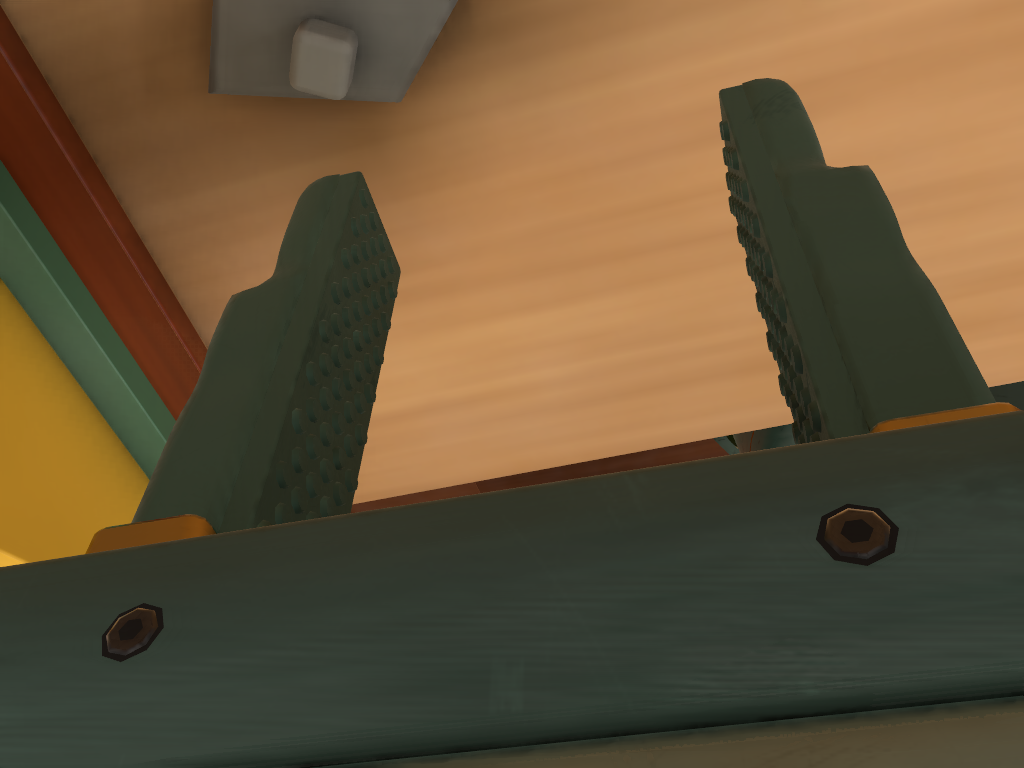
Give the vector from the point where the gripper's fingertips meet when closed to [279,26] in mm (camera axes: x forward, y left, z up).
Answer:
(91, 65, 60)

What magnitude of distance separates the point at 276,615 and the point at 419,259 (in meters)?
0.247

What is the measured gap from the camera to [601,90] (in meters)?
0.265

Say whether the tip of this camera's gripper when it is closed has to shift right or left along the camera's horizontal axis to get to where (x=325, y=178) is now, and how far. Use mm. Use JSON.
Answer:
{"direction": "left", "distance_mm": 35}

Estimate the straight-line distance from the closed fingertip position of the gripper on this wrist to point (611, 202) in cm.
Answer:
14.4

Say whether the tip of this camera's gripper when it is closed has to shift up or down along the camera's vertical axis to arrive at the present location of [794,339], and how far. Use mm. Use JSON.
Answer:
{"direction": "down", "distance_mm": 27}

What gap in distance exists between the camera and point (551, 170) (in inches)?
11.12

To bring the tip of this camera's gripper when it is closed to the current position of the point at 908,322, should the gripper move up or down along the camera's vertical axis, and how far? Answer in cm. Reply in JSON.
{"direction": "down", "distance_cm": 2.5}

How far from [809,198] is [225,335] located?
0.073m

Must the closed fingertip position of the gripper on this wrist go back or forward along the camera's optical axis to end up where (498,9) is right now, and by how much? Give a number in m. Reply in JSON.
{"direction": "forward", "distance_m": 0.102}

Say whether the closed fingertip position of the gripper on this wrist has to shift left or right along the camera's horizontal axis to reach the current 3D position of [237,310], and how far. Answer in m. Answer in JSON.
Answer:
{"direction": "left", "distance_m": 0.042}

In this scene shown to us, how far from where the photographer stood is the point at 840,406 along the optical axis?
85 millimetres

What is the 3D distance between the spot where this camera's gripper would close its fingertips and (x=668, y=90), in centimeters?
13.1

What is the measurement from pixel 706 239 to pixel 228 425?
218 millimetres

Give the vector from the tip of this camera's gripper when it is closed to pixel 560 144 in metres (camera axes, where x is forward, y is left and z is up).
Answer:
(0.127, -0.009, 0.039)

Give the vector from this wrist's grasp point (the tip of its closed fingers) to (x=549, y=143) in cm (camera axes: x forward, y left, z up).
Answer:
(12.7, -0.5, 3.9)

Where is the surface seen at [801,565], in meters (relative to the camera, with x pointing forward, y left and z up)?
(0.058, -0.018, -0.011)

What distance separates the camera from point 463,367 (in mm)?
336

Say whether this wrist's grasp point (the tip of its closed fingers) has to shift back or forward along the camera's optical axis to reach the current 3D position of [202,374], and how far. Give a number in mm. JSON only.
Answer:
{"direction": "back", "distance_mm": 34}

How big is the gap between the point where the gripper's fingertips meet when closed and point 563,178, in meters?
0.138
